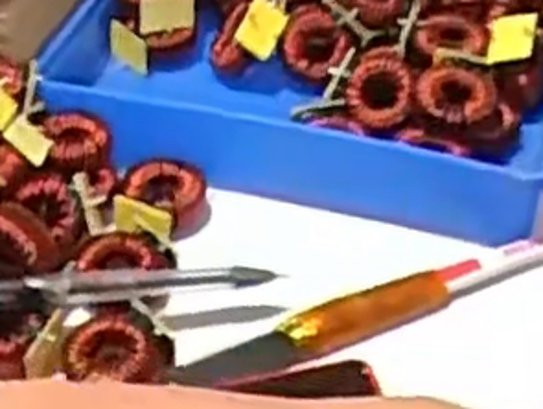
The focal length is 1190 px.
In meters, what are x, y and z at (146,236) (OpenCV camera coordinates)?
(-0.051, 0.013, 0.485)

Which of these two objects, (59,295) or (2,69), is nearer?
(59,295)

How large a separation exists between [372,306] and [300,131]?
8.2cm

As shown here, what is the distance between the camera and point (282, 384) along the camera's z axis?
0.45 meters

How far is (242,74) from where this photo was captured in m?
0.57

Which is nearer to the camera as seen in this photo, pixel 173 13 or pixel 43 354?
pixel 43 354

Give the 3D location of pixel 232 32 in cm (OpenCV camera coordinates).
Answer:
(-1.9, -8.4, 58.0)

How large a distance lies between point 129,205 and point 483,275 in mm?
147

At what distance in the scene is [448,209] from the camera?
503mm

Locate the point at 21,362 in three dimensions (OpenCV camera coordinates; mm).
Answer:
(-92, 58, 440)

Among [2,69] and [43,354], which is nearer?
[43,354]

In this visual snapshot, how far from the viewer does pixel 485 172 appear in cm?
48.3

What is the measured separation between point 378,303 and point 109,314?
0.342 ft

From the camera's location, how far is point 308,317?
0.47 m

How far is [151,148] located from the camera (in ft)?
1.74

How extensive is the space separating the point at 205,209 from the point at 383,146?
0.08m

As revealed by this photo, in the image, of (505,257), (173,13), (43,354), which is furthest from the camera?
(173,13)

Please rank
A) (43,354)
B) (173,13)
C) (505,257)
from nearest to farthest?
(43,354)
(505,257)
(173,13)

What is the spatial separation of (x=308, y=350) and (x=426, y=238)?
8.9cm

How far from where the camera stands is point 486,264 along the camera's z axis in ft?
1.61

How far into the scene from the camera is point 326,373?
454mm

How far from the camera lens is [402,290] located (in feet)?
1.57

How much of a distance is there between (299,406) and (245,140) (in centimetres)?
23.3
